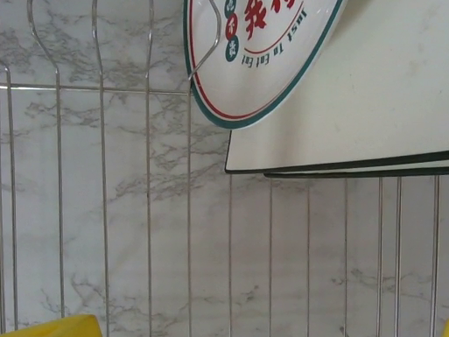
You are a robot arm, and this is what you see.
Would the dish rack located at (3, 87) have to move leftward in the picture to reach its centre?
No.
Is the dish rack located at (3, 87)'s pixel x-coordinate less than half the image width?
Yes.
